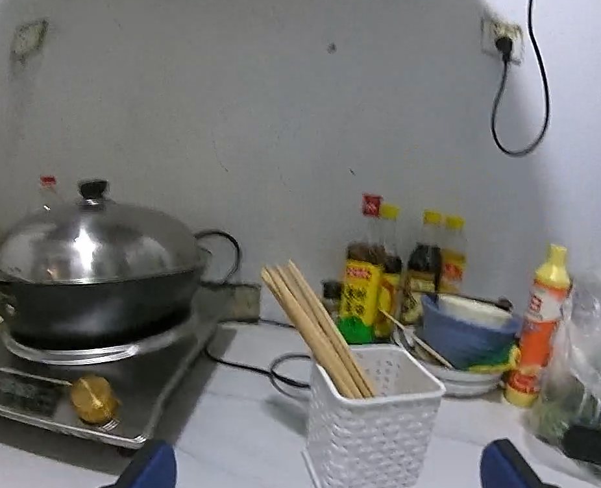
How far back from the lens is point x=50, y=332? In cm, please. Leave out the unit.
36.1

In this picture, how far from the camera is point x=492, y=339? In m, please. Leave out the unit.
0.493

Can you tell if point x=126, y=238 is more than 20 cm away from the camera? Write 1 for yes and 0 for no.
1

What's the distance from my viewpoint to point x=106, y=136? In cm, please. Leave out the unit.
72.4

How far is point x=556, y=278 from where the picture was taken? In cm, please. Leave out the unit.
45.5

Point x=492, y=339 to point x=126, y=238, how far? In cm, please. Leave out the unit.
48.6

